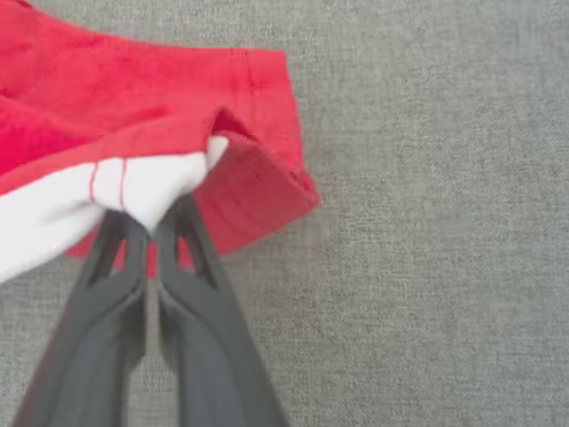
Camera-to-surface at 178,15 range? Relative to the camera, the surface at 178,15 sits at a depth of 20.5cm.
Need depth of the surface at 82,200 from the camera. The camera is separated from the surface at 82,200 by 9.7cm.
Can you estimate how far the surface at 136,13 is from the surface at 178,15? The real-world distance between the surface at 178,15 and the surface at 136,13 is approximately 1.7cm.
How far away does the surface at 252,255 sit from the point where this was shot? Looking through the camera, the surface at 252,255 is about 18.6cm away.
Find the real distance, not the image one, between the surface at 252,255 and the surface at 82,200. Going straight from the surface at 252,255 to the surface at 82,200 covers 9.4cm.
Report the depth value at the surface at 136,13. In camera coordinates, the surface at 136,13 has a depth of 20.5cm.
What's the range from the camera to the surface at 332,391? The surface at 332,391 sits 18.1cm from the camera.
